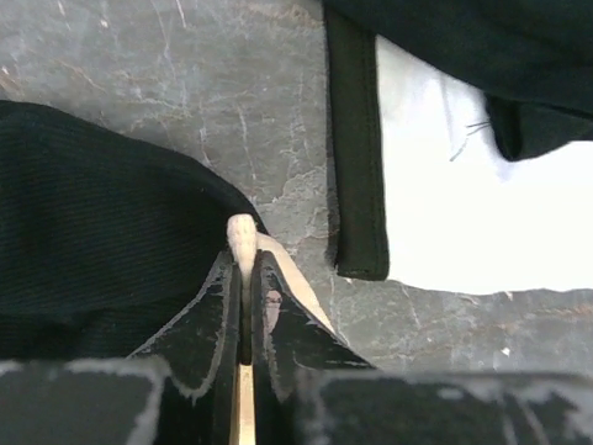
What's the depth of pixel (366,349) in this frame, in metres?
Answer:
I'd estimate 0.214 m.
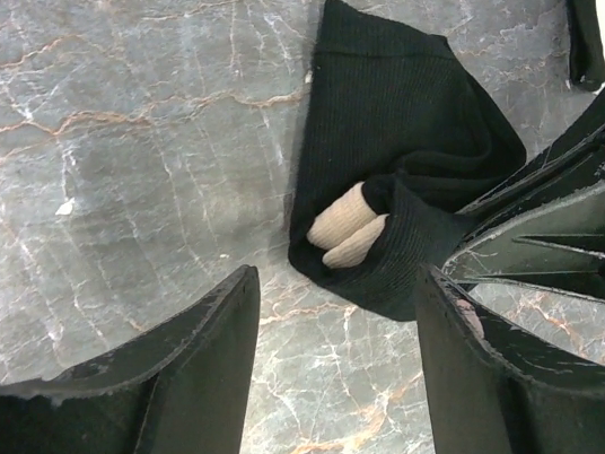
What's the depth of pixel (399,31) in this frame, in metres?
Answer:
I'd estimate 0.213 m.
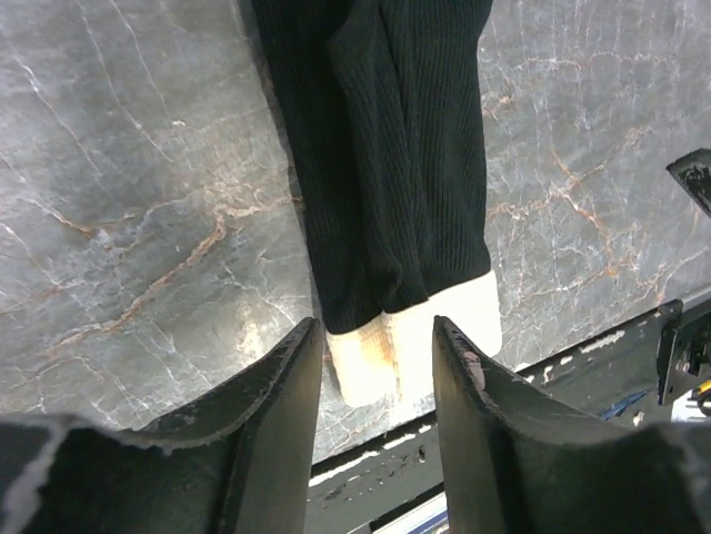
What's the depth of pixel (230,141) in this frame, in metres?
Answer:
I'd estimate 0.151 m.
